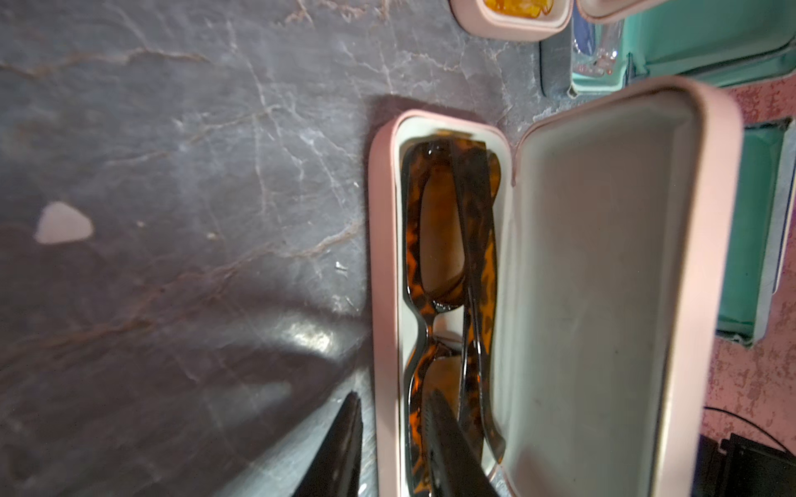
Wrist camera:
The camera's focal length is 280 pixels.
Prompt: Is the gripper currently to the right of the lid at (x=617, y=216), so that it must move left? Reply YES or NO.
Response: NO

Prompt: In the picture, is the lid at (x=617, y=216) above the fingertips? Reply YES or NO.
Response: YES

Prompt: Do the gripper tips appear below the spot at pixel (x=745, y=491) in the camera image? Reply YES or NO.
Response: NO

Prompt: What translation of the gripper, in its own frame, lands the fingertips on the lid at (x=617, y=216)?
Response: right by 2.6 inches, then up by 2.3 inches, then forward by 0.6 inches

